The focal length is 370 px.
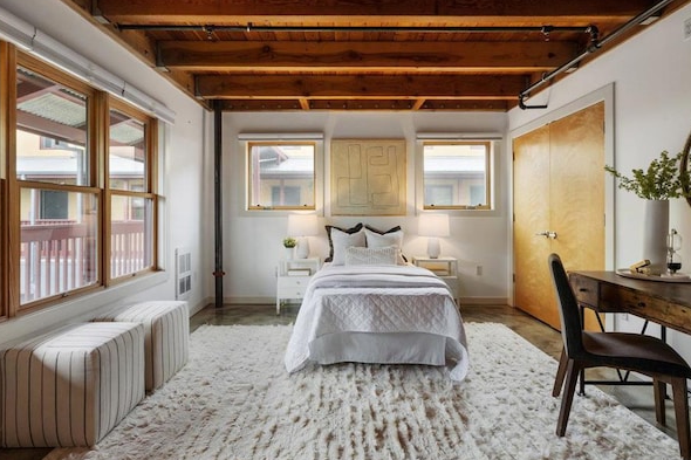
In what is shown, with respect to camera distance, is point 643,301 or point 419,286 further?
point 419,286

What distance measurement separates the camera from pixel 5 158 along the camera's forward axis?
1918 mm

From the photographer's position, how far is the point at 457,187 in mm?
5026

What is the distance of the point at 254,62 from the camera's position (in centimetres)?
347

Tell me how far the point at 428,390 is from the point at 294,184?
3.31 meters

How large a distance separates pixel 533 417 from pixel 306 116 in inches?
164

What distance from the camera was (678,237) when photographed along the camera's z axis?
7.86ft

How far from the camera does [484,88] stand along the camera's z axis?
169 inches

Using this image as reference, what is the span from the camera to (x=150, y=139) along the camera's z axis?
11.9 ft

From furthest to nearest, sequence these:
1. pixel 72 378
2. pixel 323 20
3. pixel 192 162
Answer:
pixel 192 162 > pixel 323 20 > pixel 72 378

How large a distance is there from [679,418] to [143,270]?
12.9 feet

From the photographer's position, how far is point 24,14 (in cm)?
204

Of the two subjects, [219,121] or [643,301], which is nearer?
[643,301]

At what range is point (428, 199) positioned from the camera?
503 cm

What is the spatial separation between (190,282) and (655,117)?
4.59 metres

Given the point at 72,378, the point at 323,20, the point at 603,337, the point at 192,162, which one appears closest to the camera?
the point at 72,378

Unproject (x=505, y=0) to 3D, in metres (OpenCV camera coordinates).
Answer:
(1.13, -1.63, 2.62)

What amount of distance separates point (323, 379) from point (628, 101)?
3.12 metres

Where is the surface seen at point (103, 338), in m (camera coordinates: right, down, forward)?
(-1.29, 0.58, 1.97)

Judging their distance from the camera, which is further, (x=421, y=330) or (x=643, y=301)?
(x=421, y=330)

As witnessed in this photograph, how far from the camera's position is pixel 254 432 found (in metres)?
1.97

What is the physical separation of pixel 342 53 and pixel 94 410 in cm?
325

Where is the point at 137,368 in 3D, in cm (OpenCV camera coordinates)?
(-124, 82, 221)
